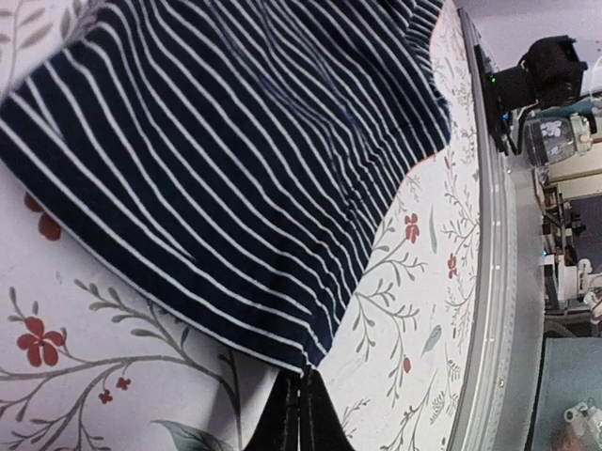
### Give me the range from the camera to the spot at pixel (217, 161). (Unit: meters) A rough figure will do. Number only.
0.10

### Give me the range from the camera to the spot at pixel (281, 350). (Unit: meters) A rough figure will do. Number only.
0.10

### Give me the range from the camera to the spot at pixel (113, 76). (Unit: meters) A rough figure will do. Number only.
0.08

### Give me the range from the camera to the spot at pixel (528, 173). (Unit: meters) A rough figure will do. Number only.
0.57

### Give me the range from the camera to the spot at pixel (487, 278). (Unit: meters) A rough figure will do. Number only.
0.27

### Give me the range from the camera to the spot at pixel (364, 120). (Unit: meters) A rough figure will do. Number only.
0.15

